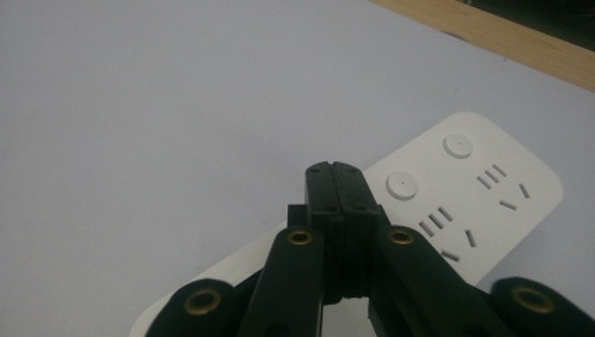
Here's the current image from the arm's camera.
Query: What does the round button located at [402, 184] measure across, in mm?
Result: 13 millimeters
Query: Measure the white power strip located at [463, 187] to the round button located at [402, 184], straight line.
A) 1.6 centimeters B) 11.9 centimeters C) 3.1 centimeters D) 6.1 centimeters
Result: C
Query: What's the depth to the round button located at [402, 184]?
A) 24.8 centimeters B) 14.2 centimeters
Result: B
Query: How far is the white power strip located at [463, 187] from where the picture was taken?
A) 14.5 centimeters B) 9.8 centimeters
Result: A
